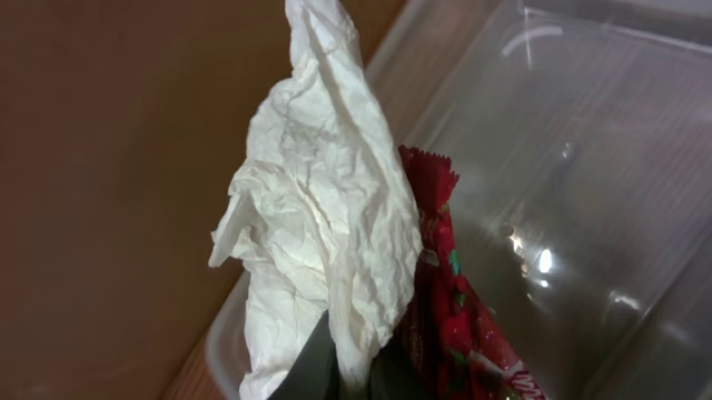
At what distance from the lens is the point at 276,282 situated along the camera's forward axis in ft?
0.397

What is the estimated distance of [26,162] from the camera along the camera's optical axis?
173mm

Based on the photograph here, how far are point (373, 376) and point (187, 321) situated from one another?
317 mm

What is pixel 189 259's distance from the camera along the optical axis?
291 millimetres

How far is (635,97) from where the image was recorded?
0.740 ft

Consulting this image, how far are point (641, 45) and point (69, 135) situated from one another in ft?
1.124

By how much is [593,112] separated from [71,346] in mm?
390

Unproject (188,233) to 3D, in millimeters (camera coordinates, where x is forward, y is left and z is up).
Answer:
(275, 126, -27)

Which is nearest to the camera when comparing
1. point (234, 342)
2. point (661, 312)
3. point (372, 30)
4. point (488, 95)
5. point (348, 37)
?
point (348, 37)

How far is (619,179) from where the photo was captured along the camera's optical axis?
0.220 metres

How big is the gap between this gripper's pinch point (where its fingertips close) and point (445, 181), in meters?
0.051

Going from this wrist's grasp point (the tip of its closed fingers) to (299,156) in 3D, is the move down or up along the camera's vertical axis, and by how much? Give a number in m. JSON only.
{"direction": "up", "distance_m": 0.048}

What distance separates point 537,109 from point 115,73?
0.854 feet

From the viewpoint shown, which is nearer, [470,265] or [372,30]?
[470,265]

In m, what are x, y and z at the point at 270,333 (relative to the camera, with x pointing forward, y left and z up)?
(0.120, 0.027, -0.045)

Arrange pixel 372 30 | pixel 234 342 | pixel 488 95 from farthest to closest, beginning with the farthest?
1. pixel 234 342
2. pixel 372 30
3. pixel 488 95

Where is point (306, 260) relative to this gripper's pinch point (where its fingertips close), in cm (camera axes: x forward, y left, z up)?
(2.2, 1.5, 1.5)

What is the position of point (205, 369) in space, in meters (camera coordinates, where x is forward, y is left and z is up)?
(0.355, 0.146, -0.170)

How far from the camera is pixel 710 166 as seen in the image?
203 millimetres

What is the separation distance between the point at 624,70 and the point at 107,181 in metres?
0.328

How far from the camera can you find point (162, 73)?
0.197 m

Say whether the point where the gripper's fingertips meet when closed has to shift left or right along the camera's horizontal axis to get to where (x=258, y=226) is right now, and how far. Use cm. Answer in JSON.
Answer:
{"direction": "left", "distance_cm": 3.2}

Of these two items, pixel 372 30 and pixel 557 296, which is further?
pixel 372 30

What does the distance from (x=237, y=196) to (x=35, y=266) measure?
0.170 m

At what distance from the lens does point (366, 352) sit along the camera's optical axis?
73 millimetres

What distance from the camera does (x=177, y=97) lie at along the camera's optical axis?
0.211 m

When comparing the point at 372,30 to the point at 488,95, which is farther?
the point at 372,30
